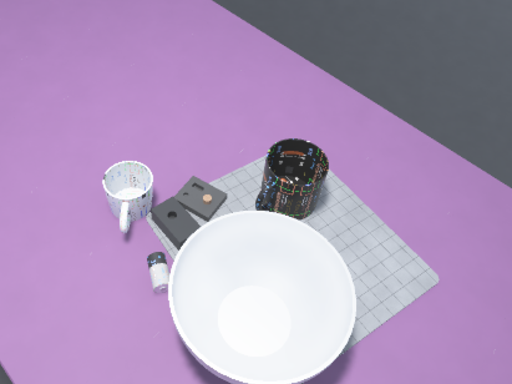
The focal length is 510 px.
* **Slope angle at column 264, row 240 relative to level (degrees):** 60
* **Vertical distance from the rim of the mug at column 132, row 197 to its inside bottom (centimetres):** 5.8
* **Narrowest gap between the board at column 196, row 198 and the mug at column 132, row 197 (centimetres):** 3.2
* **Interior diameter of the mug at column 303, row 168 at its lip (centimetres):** 8.8
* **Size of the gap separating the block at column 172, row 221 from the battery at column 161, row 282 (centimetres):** 2.3
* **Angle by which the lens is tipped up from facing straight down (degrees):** 38
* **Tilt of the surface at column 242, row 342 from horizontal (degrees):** 0
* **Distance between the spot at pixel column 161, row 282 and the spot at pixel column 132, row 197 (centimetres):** 12.6
